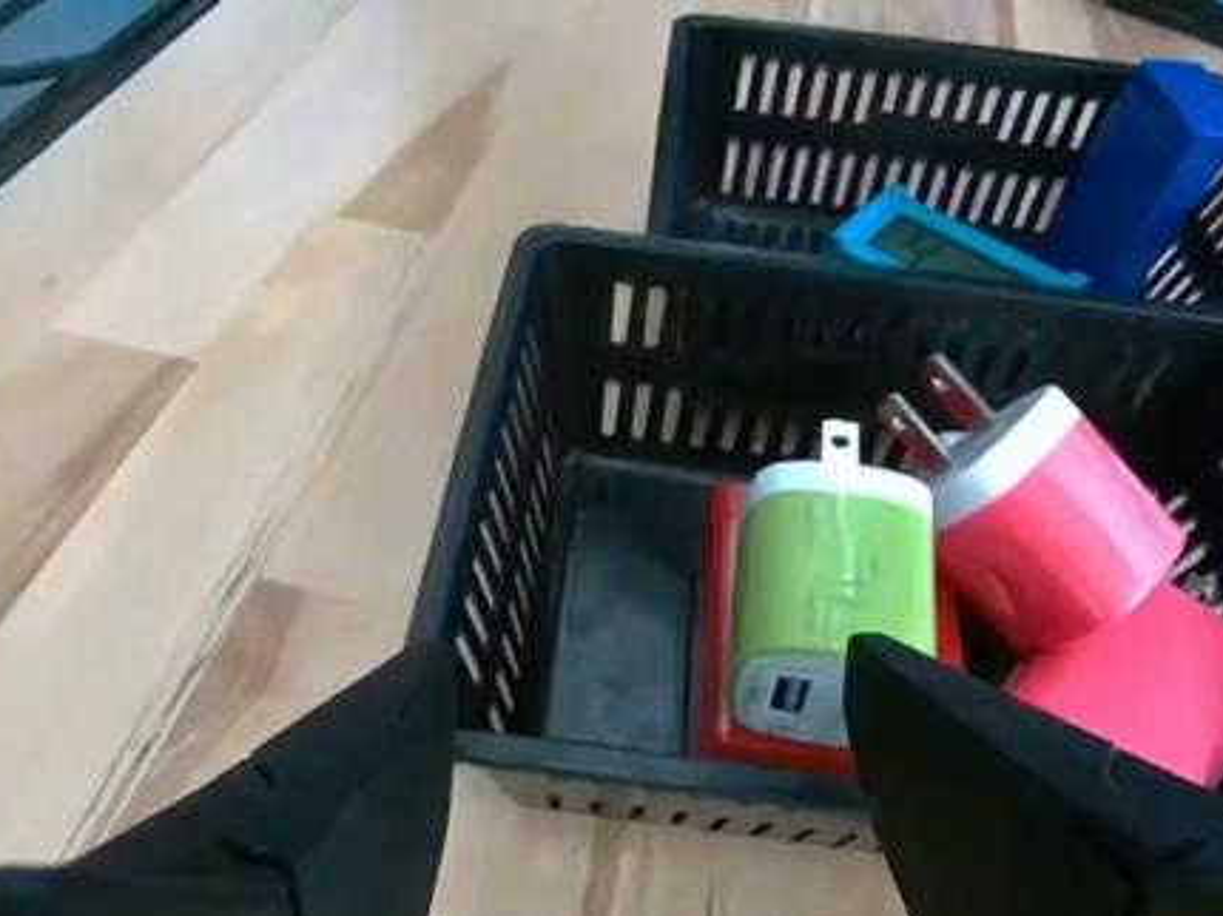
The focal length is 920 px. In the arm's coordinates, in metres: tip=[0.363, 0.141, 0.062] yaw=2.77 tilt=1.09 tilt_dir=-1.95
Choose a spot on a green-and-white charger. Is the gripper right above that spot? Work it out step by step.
Green-and-white charger: pixel (840, 604)
Spot straight below the gripper: (656, 755)
Gap right in the picture ≈ 0.025 m
Gap up in the picture ≈ 0.016 m
Picture right, in the arm's axes = (cos(yaw), sin(yaw)) = (cos(2.77), sin(2.77)) = (-0.932, 0.363)
Picture up, in the arm's axes = (-sin(yaw), cos(yaw)) = (-0.363, -0.932)
Move = gap right × picture right + gap up × picture up = 0.025 × (-0.932, 0.363) + 0.016 × (-0.363, -0.932) = (-0.029, -0.006) m
Target = tip + move = (0.363, 0.141) + (-0.029, -0.006) = (0.334, 0.135) m
Distance to move = √((-0.029)² + (-0.006)²) = 0.030 m
Lined up (within 0.02 m)? 0.030 ≥ 0.02, so no
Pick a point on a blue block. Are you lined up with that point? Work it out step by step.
Blue block: pixel (1170, 172)
Spot straight below the gripper: (656, 755)
Gap right in the picture ≈ 0.128 m
Gap up in the picture ≈ 0.145 m
Picture right, in the arm's axes = (cos(yaw), sin(yaw)) = (cos(2.77), sin(2.77)) = (-0.932, 0.363)
Picture up, in the arm's axes = (-sin(yaw), cos(yaw)) = (-0.363, -0.932)
Move = gap right × picture right + gap up × picture up = 0.128 × (-0.932, 0.363) + 0.145 × (-0.363, -0.932) = (-0.172, -0.089) m
Target = tip + move = (0.363, 0.141) + (-0.172, -0.089) = (0.191, 0.052) m
Distance to move = √((-0.172)² + (-0.089)²) = 0.194 m
Lined up (within 0.02 m)? 0.194 ≥ 0.02, so no
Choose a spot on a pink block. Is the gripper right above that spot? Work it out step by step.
Pink block: pixel (1147, 684)
Spot straight below the gripper: (656, 755)
Gap right in the picture ≈ 0.077 m
Gap up in the picture ≈ 0.016 m
Picture right, in the arm's axes = (cos(yaw), sin(yaw)) = (cos(2.77), sin(2.77)) = (-0.932, 0.363)
Picture up, in the arm's axes = (-sin(yaw), cos(yaw)) = (-0.363, -0.932)
Move = gap right × picture right + gap up × picture up = 0.077 × (-0.932, 0.363) + 0.016 × (-0.363, -0.932) = (-0.078, 0.013) m
Target = tip + move = (0.363, 0.141) + (-0.078, 0.013) = (0.285, 0.154) m
Distance to move = √((-0.078)² + 0.013²) = 0.079 m
Lined up (within 0.02 m)? 0.079 ≥ 0.02, so no
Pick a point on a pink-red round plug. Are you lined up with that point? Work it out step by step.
Pink-red round plug: pixel (1053, 504)
Spot straight below the gripper: (656, 755)
Gap right in the picture ≈ 0.063 m
Gap up in the picture ≈ 0.037 m
Picture right, in the arm's axes = (cos(yaw), sin(yaw)) = (cos(2.77), sin(2.77)) = (-0.932, 0.363)
Picture up, in the arm's axes = (-sin(yaw), cos(yaw)) = (-0.363, -0.932)
Move = gap right × picture right + gap up × picture up = 0.063 × (-0.932, 0.363) + 0.037 × (-0.363, -0.932) = (-0.072, -0.012) m
Target = tip + move = (0.363, 0.141) + (-0.072, -0.012) = (0.291, 0.129) m
Distance to move = √((-0.072)² + (-0.012)²) = 0.073 m
Lined up (within 0.02 m)? 0.073 ≥ 0.02, so no
